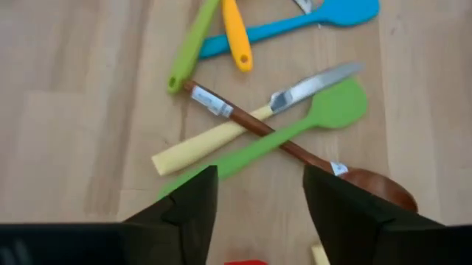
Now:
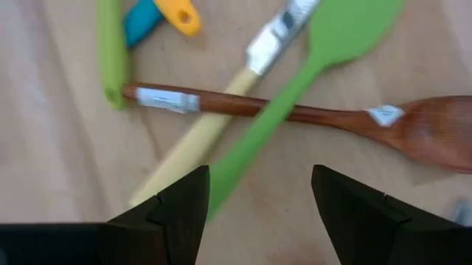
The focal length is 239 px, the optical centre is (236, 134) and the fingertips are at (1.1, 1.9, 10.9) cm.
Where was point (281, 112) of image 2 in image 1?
[279, 141]
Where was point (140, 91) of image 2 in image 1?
[196, 88]
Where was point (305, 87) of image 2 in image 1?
[298, 132]
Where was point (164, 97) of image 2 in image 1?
[210, 99]
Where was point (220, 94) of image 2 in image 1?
[246, 113]
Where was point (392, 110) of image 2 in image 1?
[343, 167]
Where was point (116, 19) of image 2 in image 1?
[202, 38]
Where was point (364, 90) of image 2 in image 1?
[331, 149]
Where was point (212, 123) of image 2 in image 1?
[231, 129]
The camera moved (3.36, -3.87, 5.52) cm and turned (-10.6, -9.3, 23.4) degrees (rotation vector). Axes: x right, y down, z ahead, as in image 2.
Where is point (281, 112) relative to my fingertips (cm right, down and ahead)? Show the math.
Match in image 1: (279, 141)
Lens distortion: small
With the camera's turn undone = (279, 141) rotated by (10.6, 9.3, -23.4) degrees = (311, 70)
Parallax in y = 70 − 112 = -42 px
Pixels from centre = 70 − 134 = -64 px
Depth = (focal length × move down − pixels from centre × move ahead) / parallax = (239 × (-3.87) − (-64) × 5.52) / (-42) = (-924.93 − (-353.28)) / (-42) = -571.65 / (-42) = 13.6 cm
Right of the camera = (x − centre x) × depth / focal length = (281 − 236) × 13.6 / 239 = 2.6 cm
Down from the camera = (y − centre y) × depth / focal length = (112 − 134) × 13.6 / 239 = -1.3 cm
Offset = (right, down, depth) − fingertips = (2.6, -1.3, 13.6) − (1.1, 1.9, 10.9) = (1.5, -3.2, 2.7) cm
Between the fingers? no
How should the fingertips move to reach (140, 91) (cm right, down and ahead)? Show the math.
Match in image 1: (196, 88)
Lens distortion: small
With the camera's turn undone = (196, 88) rotated by (10.6, 9.3, -23.4) degrees = (209, 55)
Parallax in x = 209 − 140 = 69 px
Pixels from centre = 209 − 236 = -27 px
Depth = (focal length × move right − pixels from centre × move ahead) / parallax = (239 × 3.36 − (-27) × 5.52) / 69 = (803.04 − (-149.04)) / 69 = 952.08 / 69 = 13.8 cm
Right of the camera = (x − centre x) × depth / focal length = (140 − 236) × 13.8 / 239 = -5.5 cm
Down from the camera = (y − centre y) × depth / focal length = (91 − 134) × 13.8 / 239 = -2.5 cm
Offset = (right, down, depth) − fingertips = (-5.5, -2.5, 13.8) − (1.1, 1.9, 10.9) = (-6.6, -4.4, 2.9) cm
Between the fingers? no
